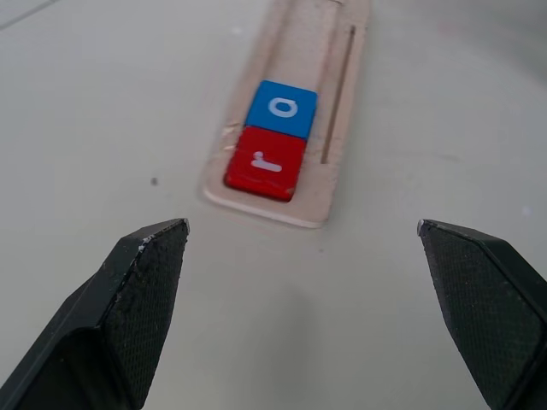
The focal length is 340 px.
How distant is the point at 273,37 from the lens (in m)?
0.193

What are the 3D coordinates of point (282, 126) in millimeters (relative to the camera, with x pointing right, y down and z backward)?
(5, -39, -166)

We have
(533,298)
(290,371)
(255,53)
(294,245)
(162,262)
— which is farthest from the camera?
(255,53)

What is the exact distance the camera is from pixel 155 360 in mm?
74

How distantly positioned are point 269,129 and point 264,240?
0.056 m

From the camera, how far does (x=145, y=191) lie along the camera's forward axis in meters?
0.146

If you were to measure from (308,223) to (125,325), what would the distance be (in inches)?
3.83

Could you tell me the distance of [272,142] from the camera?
16.3cm

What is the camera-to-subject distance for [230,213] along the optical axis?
0.484 ft

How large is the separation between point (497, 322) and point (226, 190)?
0.112m

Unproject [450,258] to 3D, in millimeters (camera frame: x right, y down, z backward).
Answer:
(45, 13, -85)

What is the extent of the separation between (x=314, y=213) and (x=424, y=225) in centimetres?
5.8

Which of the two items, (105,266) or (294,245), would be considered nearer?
(105,266)

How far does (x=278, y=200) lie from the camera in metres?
0.152

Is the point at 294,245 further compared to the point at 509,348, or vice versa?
the point at 294,245

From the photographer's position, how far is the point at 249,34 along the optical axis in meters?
0.191

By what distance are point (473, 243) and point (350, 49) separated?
0.520 feet

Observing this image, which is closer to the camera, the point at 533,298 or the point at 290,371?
the point at 533,298

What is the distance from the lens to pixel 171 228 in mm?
87

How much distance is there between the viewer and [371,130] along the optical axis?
0.173m

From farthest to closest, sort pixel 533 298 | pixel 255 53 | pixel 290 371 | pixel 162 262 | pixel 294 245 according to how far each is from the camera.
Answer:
pixel 255 53 → pixel 294 245 → pixel 290 371 → pixel 162 262 → pixel 533 298

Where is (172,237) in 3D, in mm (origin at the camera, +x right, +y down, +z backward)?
(-26, 8, -87)

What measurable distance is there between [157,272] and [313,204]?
0.089 m
